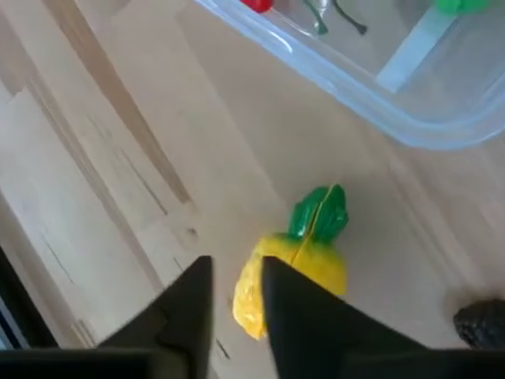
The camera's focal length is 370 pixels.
the blackberry at (487, 321) vs the toy pineapple at (300, 247) gripper proximity = toy pineapple
